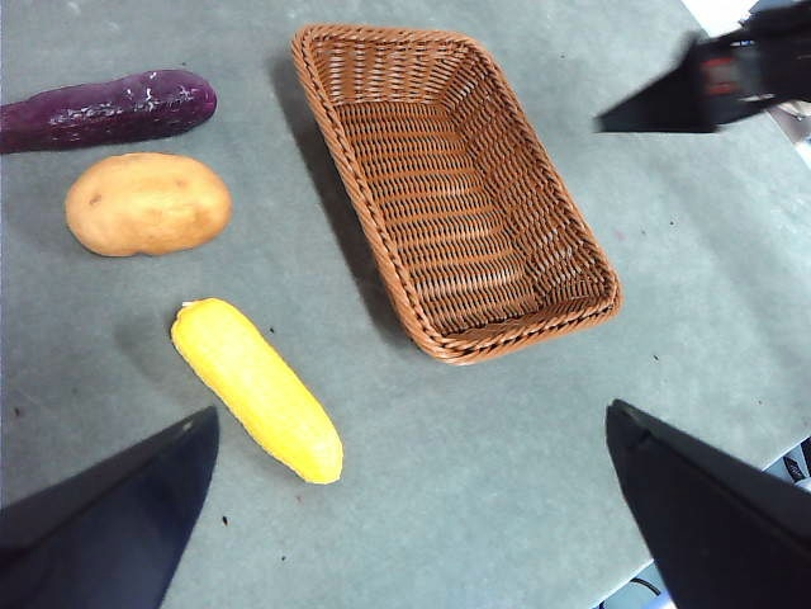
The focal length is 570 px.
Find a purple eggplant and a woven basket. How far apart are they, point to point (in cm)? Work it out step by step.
Purple eggplant: at (108, 107), depth ≈ 38.5 cm
Woven basket: at (507, 347), depth ≈ 38.3 cm
Difference in the image plane ≈ 31.0 cm
Depth difference = 38.5 - 38.3 = 0.2 cm
Straight-line distance = √(difference in the image plane² + depth difference²) = √(31.0² + 0.2²) = 31.0 cm
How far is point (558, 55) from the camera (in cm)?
70.5
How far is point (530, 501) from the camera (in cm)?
41.0
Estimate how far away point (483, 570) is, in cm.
37.4
